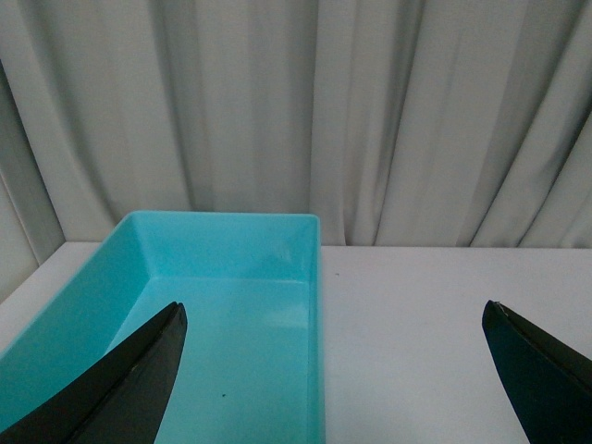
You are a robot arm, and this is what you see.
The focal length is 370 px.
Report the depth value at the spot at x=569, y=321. Around 17.7in.
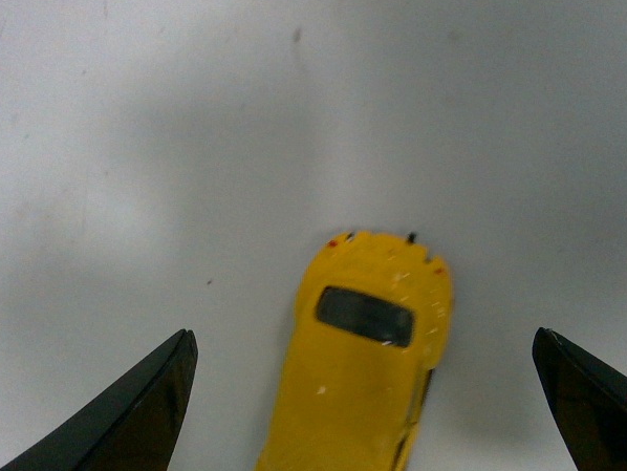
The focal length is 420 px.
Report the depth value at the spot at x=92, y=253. Around 6.6in.
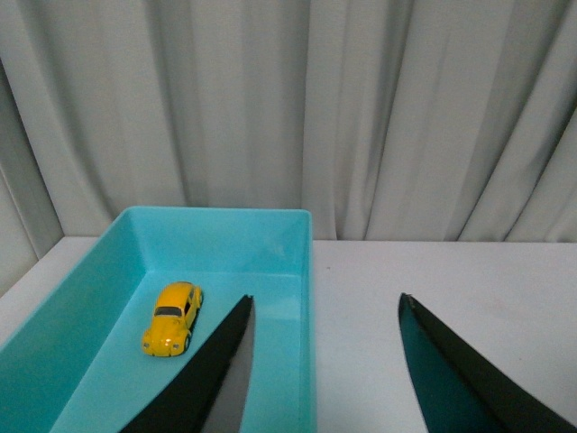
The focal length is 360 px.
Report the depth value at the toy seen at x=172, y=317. Around 15.5in.
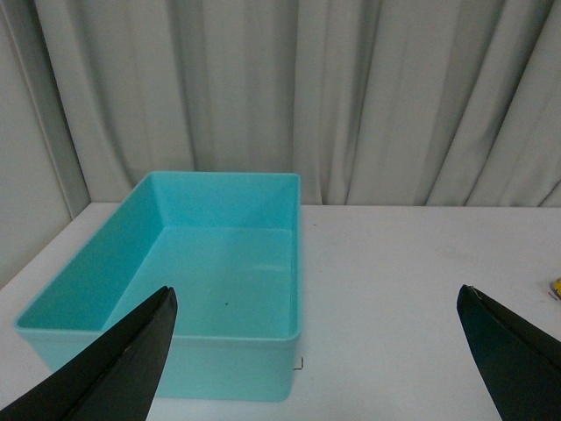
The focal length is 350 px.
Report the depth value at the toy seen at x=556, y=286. Around 18.6in.
